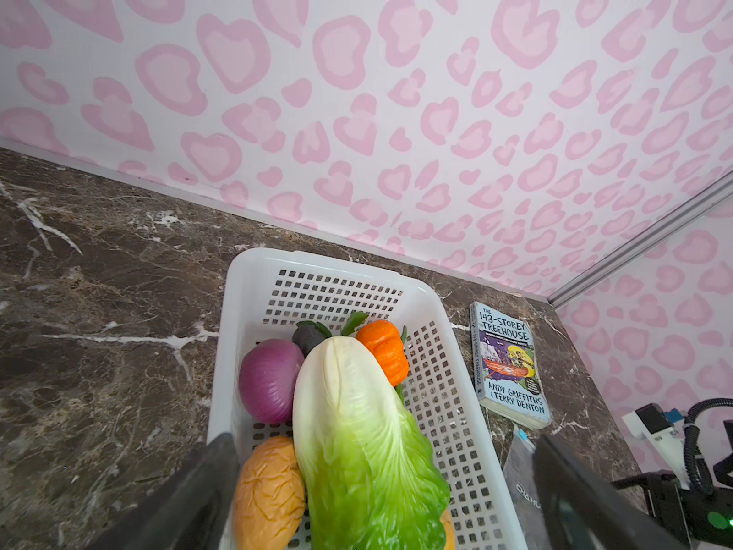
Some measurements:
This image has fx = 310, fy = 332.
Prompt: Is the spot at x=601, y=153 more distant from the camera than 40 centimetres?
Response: yes

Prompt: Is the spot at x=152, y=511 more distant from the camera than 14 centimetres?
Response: no

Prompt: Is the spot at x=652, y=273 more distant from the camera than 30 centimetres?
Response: yes

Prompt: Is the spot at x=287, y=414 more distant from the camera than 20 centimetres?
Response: yes

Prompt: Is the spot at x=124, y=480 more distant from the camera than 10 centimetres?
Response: yes

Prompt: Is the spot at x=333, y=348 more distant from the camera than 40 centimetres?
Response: no

